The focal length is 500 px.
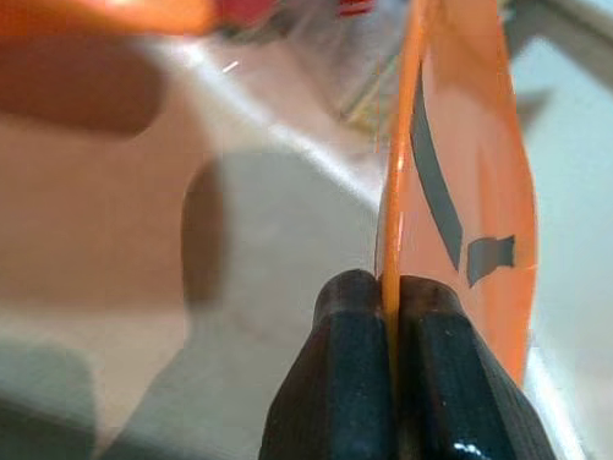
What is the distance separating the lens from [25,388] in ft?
0.45

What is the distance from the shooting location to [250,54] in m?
0.41

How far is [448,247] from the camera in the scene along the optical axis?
0.15 meters

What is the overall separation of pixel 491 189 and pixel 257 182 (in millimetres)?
131

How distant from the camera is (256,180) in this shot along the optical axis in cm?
27.9

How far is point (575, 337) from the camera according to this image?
275 millimetres

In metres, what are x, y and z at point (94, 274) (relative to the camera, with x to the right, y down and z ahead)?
(-0.072, 0.015, 0.174)

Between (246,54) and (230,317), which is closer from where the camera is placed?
(230,317)

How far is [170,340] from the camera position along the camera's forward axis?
177 mm

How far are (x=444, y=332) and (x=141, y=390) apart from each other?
0.12 metres

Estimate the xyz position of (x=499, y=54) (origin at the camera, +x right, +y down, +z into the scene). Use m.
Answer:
(0.073, -0.067, 0.185)

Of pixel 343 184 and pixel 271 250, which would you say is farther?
pixel 343 184

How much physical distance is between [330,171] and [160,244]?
18.6 cm

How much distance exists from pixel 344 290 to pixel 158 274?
0.13 meters

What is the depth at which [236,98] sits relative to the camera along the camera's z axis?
333 mm

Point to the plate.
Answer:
(463, 165)

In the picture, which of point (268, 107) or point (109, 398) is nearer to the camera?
point (109, 398)

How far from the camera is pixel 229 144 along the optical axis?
0.28m
